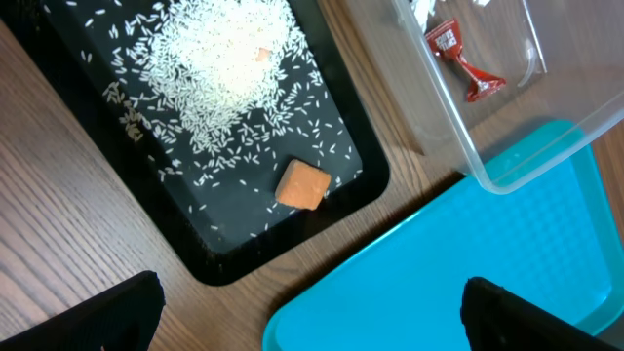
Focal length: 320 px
### For someone being photographed and looking back at this camera, is the red wrapper on their right or left?
Left.

### If this photo were mirrored left-to-right, would the orange cube seen at (304, 183) appear on the left or right of the red wrapper?
Right.

